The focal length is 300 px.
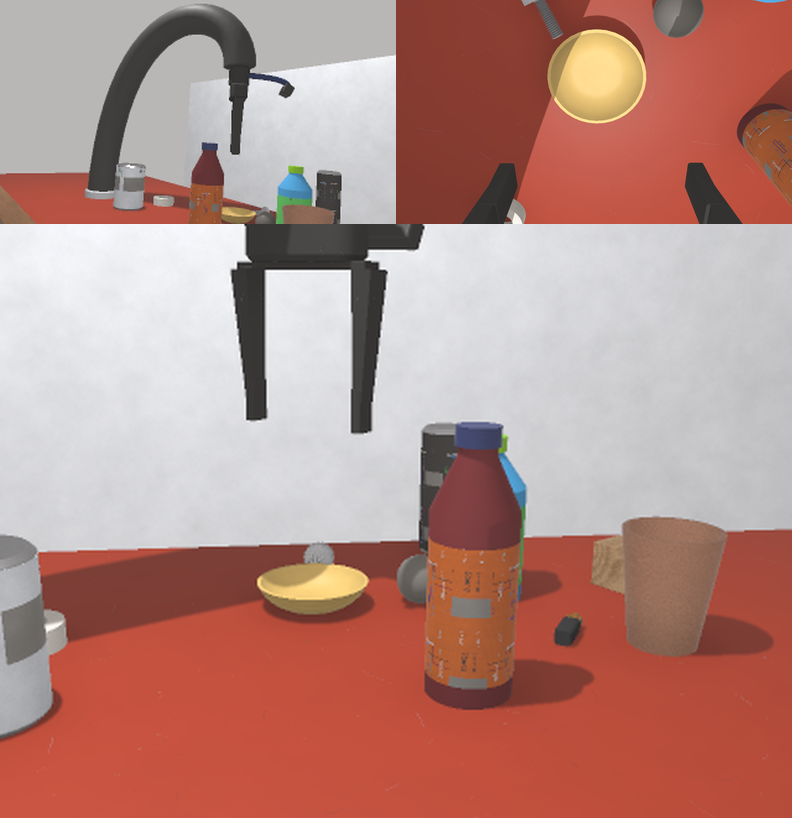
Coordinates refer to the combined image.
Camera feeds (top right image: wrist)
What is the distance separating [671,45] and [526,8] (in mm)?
144

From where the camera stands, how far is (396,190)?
38.8 cm

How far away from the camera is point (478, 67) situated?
315 mm

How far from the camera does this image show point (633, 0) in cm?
28.4

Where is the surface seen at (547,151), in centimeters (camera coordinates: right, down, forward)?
(-5.5, 4.6, 35.8)

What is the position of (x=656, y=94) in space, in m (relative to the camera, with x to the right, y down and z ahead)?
(0.067, -0.019, 0.324)

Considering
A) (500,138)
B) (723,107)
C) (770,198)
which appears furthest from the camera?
(770,198)

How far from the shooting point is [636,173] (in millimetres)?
368

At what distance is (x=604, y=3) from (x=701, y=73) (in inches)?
4.79

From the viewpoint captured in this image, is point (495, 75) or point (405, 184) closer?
point (495, 75)

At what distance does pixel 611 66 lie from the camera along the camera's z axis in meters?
0.31

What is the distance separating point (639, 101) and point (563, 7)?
124 mm

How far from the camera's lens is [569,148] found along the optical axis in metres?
0.36

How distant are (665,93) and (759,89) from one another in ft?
0.32

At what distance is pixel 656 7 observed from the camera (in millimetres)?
261

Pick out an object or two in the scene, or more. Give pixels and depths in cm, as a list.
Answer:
- bowl [596, 76]: 31.3 cm
- ball [678, 17]: 24.9 cm
- bolt [547, 17]: 27.5 cm

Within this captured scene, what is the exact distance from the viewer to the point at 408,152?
362 millimetres
